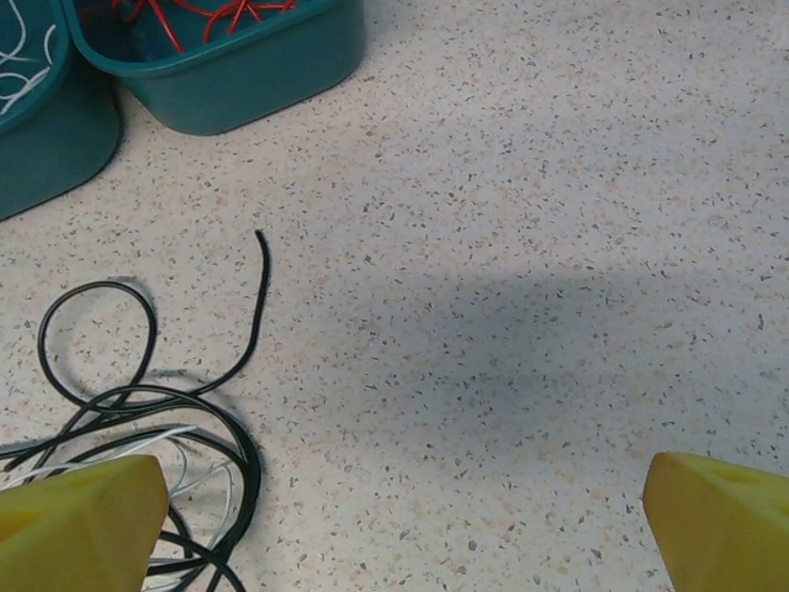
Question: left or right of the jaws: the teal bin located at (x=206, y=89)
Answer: left

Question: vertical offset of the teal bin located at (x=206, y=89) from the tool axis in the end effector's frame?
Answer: up: 6.0cm

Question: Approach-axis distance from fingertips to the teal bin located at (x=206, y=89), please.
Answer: around 21.1cm

